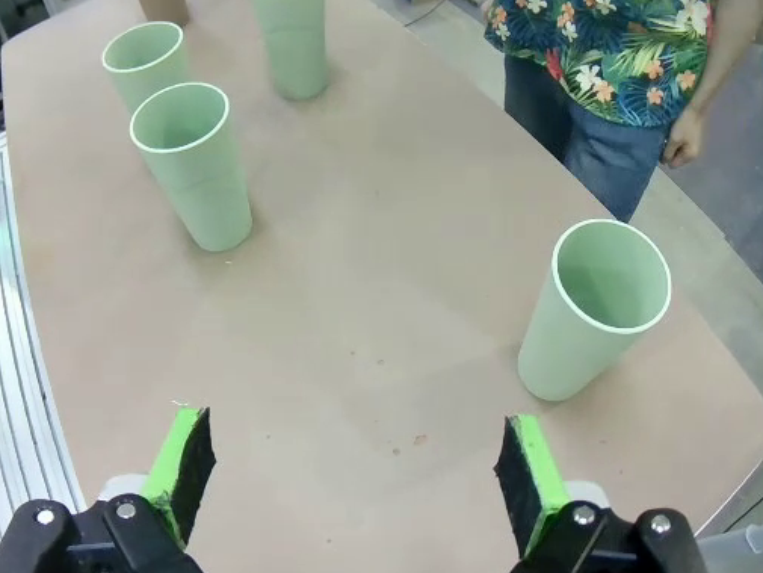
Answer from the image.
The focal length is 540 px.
**If a card slides sideways across the lens and the green cup at [180, 129] is still visible after the mint cup at [608, 291] is hidden, which side did the card come from, left or right?**
right

**Sliding the green cup at [180, 129] straight sideways in the image until it meets the mint cup at [608, 291], which direction would it travel: right or left?**
right

